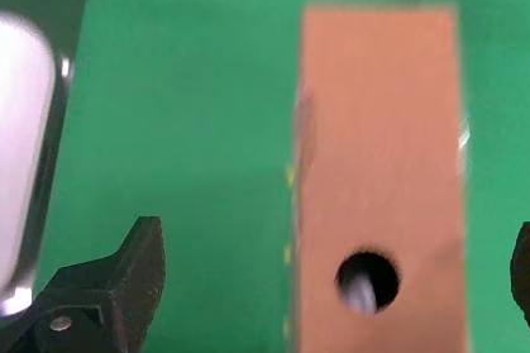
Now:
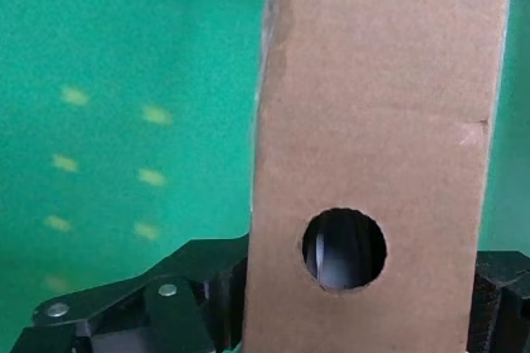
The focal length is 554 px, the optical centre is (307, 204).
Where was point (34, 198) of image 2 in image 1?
[251, 313]
